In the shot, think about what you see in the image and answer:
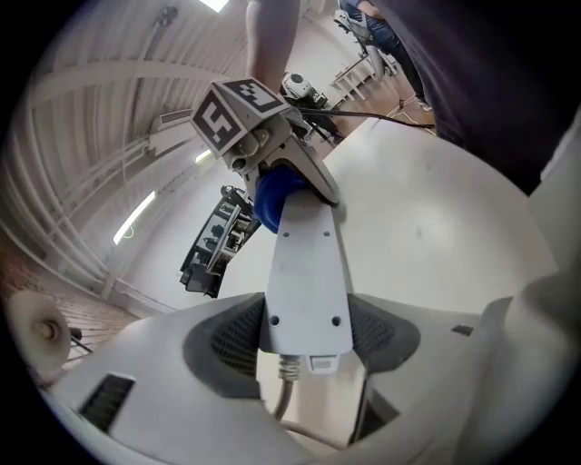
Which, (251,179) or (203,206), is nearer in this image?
(251,179)

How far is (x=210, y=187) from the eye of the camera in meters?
4.20

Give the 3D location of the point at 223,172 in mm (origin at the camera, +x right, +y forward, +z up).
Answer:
(-3171, 4881, 2236)

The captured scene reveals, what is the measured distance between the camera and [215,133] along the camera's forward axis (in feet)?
0.37

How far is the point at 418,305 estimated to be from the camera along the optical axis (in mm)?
69

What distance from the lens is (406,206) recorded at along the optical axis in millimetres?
111

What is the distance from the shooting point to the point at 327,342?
0.07 metres

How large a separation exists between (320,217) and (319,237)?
2.3 centimetres

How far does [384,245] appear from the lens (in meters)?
0.11

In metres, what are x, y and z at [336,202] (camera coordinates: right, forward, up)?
(0.041, 0.164, 0.030)

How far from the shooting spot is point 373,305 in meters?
0.07

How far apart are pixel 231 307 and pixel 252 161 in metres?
0.16

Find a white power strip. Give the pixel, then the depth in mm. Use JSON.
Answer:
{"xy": [306, 281], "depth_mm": 97}

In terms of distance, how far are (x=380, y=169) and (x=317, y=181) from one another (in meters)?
0.09

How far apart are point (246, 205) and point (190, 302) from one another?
8.759 feet

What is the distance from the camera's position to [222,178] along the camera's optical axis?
4.73 m

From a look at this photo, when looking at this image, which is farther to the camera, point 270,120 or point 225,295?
point 225,295

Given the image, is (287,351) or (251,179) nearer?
(287,351)
